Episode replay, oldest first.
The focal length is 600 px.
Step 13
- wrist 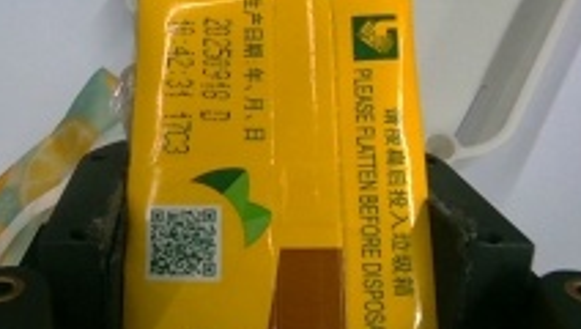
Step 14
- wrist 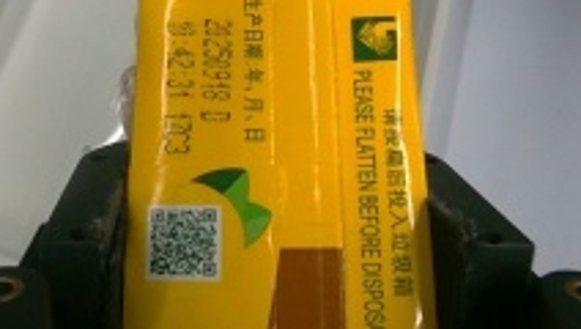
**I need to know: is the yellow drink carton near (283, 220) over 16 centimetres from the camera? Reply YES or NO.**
NO

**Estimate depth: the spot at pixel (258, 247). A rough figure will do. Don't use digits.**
Eight centimetres

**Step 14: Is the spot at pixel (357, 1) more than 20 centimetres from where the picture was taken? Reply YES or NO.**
NO

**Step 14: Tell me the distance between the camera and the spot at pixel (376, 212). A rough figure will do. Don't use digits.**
Nine centimetres

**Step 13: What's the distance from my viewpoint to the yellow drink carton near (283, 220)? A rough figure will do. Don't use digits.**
Eight centimetres

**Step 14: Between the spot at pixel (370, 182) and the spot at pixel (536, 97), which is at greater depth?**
The spot at pixel (536, 97)

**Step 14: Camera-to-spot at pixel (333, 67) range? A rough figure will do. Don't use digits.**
Nine centimetres

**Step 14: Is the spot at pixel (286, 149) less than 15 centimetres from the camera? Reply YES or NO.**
YES

